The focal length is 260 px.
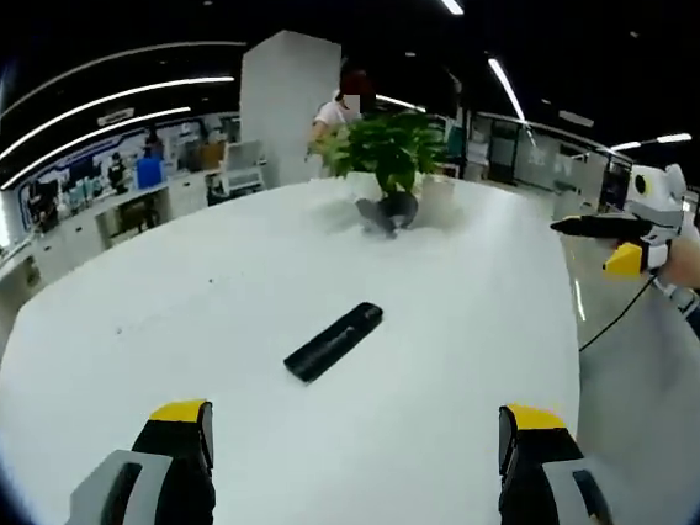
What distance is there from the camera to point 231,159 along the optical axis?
2253mm

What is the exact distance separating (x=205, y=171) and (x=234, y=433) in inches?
112.34

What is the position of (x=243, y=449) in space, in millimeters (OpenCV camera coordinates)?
(-101, 170, 180)

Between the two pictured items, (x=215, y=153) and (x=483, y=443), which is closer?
(x=483, y=443)

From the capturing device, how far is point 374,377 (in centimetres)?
26.4

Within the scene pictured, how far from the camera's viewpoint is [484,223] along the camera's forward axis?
0.735 m

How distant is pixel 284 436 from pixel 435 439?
0.467ft

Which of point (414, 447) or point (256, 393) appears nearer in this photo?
point (414, 447)

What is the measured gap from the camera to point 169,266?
491mm

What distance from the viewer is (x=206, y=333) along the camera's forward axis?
31.6 cm

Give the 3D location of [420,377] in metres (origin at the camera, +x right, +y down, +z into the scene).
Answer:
(0.078, 0.127, 0.262)

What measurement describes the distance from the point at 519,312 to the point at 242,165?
8.719 ft

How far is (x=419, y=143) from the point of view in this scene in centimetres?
62.4

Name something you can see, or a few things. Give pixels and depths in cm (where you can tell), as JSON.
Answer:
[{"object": "potted green plant", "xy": [386, 158], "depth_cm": 62.7}, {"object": "cable", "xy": [619, 317]}, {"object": "white table", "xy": [137, 367]}, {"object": "black remote control", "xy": [333, 340], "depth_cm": 30.0}]

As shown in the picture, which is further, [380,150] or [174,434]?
[380,150]

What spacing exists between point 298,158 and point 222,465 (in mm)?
3143

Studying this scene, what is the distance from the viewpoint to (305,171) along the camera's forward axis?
2943 mm

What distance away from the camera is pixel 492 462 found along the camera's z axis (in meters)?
0.159
